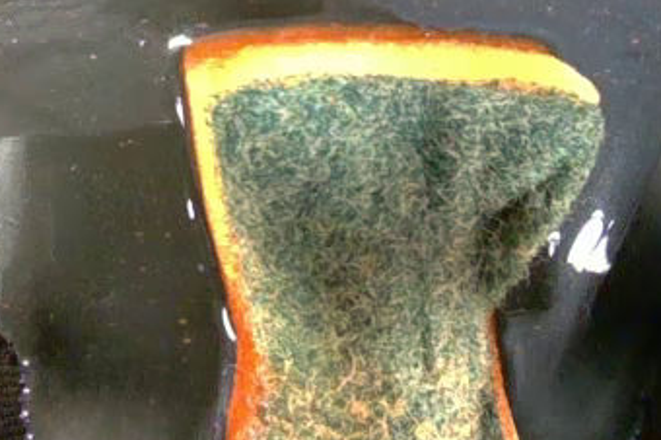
**Figure out if the end effector must move up or down in its own image frame to point at the sponge.**
up

